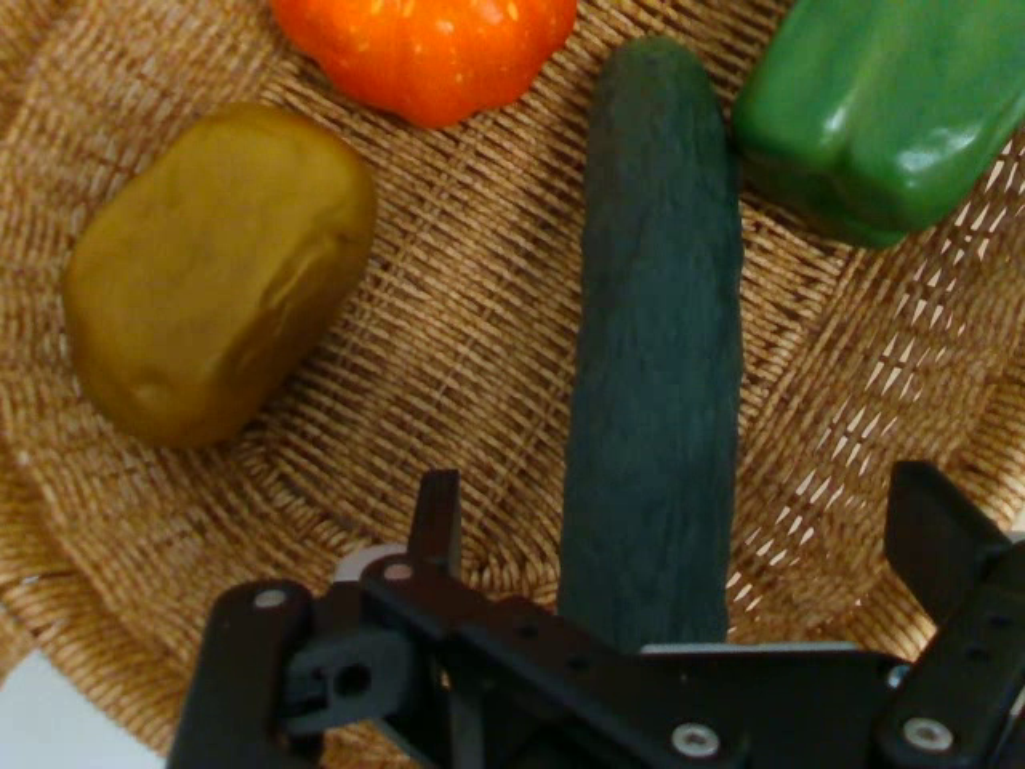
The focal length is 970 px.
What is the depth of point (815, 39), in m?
0.233
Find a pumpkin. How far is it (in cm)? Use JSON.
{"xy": [433, 63], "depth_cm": 24.2}
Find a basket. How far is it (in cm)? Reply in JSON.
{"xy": [884, 356], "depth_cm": 26.9}
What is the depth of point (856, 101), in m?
0.229
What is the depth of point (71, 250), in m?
0.266
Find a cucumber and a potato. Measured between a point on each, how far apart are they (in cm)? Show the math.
Cucumber: pixel (660, 361), depth ≈ 21.4 cm
Potato: pixel (215, 271), depth ≈ 23.7 cm
Offset across the image ≈ 10.7 cm
Depth offset = 23.7 − 21.4 = 2.3 cm
Straight-line distance = √(offset across the image² + depth offset²) = √(10.7² + 2.3²) = 10.9 cm
